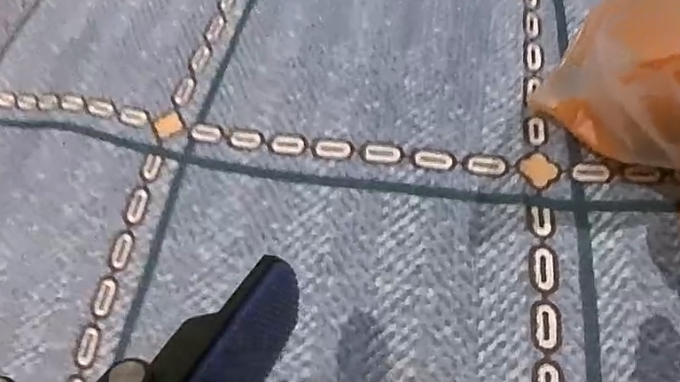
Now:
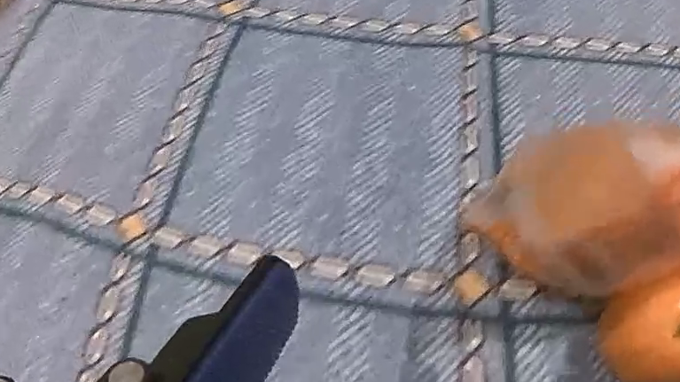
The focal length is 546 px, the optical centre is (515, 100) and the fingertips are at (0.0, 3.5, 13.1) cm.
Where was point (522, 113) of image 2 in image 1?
[585, 2]
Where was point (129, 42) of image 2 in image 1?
out of view
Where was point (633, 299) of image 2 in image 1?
out of view
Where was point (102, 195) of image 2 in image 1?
[136, 99]
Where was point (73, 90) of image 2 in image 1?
[108, 5]
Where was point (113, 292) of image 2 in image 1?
[143, 193]
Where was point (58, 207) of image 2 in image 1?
[88, 115]
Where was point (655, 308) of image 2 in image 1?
out of view
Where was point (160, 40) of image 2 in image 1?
out of view
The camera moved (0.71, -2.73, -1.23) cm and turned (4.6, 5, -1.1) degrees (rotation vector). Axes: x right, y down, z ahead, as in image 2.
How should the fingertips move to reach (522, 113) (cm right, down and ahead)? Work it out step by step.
Same point in image 1: (585, 2)
Lens distortion: small
Without the rotation = (585, 2) rotated by (-4.6, -5, 1.1) degrees = (538, 48)
Shift in y = 48 − 113 = -65 px
Pixels from centre = 48 − 100 = -52 px
Depth = (focal length × move down − pixels from centre × move ahead) / shift = (546 × (-2.73) − (-52) × (-1.23)) / (-65) = (-1490.58 − 63.96) / (-65) = -1554.54 / (-65) = 23.9 cm
Right of the camera = (x − centre x) × depth / focal length = (522 − 515) × 23.9 / 546 = 0.3 cm
Down from the camera = (y − centre y) × depth / focal length = (113 − 100) × 23.9 / 546 = 0.6 cm
Offset = (right, down, depth) − fingertips = (0.3, 0.6, 23.9) − (0.0, 3.5, 13.1) = (0.3, -2.9, 10.8) cm
Between the fingers? no
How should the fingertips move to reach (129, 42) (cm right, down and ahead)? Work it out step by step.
Same point in image 1: out of view, so can't triangulate
Estimated depth ≈ 21.9 cm
Right of the camera ≈ -19.0 cm
Down from the camera ≈ -2.9 cm
Offset = (right, down, depth) − fingertips = (-19.0, -2.9, 21.9) − (0.0, 3.5, 13.1) = (-19.0, -6.4, 8.8) cm
Between the fingers? no
